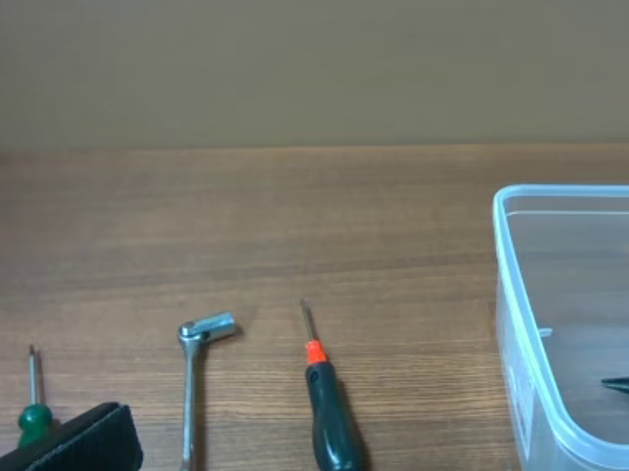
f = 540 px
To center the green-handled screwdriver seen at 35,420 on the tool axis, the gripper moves 191 millimeters left and 138 millimeters down.
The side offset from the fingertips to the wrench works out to 122 millimeters left.
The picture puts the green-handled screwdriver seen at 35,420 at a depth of 282 millimeters.
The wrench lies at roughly 349 millimeters from the camera.
